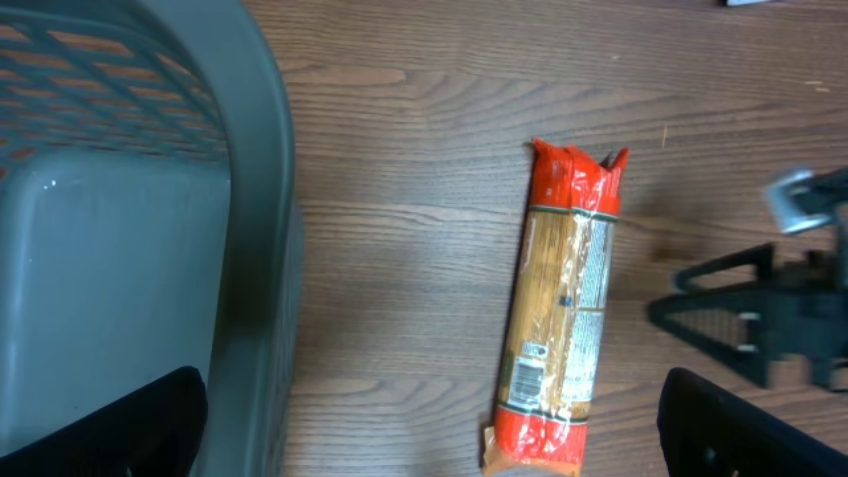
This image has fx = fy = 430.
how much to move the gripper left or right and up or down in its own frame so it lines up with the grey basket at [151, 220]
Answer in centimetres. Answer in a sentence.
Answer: To line the gripper up with the grey basket at [151, 220] in its own frame, it should move 23.1cm to the left and 7.2cm down.
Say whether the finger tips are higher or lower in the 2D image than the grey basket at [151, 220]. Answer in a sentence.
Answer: The finger tips are lower in the 2D image.
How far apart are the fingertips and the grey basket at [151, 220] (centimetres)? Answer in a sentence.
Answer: The grey basket at [151, 220] is located 35.4cm from the end effector's fingertips.
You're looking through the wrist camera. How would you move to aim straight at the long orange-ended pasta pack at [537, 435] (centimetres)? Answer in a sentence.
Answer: Pointing the fingers straight at the long orange-ended pasta pack at [537, 435] calls for a shift of 9.9cm to the right and 24.8cm down.
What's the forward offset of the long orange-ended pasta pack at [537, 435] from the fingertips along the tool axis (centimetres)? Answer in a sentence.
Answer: To be level with the long orange-ended pasta pack at [537, 435], the gripper must still advance 19.2cm.
